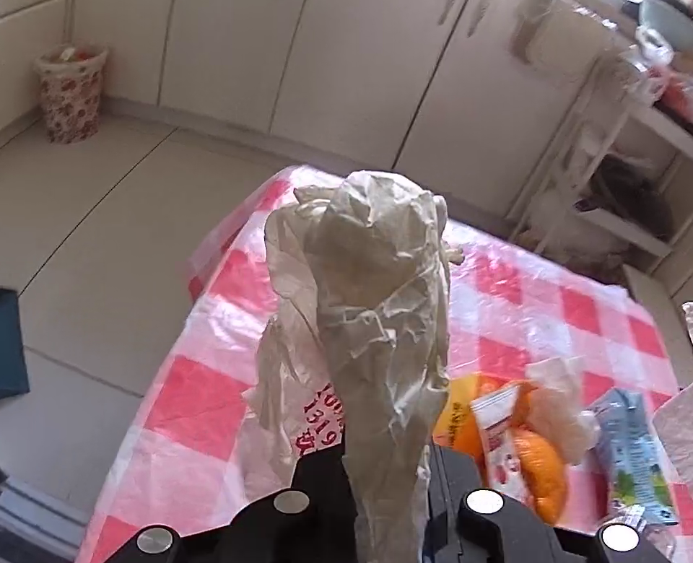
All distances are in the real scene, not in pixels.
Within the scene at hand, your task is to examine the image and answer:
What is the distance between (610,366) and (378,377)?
1.385 feet

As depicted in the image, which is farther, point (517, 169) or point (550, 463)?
point (517, 169)

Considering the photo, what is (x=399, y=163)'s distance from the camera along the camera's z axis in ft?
3.966

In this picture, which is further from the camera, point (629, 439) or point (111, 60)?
point (111, 60)

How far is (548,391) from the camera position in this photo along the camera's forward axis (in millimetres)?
259

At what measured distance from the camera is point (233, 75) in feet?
3.630

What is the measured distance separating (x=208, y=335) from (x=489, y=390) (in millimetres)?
189

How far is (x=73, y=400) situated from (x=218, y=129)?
2.903 feet

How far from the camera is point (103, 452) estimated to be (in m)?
0.582

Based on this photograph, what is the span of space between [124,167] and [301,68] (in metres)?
0.536

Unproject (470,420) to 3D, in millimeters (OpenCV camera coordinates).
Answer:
(70, 79, 238)

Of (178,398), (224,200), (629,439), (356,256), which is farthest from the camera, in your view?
(224,200)

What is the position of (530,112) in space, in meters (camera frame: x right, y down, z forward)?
(0.471, -0.447, 1.027)

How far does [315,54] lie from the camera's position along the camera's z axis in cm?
103.7

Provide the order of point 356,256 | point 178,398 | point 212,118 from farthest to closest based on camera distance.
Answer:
point 212,118, point 178,398, point 356,256

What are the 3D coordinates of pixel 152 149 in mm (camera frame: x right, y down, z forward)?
(-559, -382, 1153)

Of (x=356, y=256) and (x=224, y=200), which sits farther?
(x=224, y=200)

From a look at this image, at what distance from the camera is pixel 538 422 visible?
0.836 ft

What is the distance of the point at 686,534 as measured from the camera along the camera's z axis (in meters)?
0.260

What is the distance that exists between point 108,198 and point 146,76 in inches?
16.75

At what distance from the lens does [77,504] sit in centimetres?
51.0

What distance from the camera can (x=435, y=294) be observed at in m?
0.083

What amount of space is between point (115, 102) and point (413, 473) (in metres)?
1.459
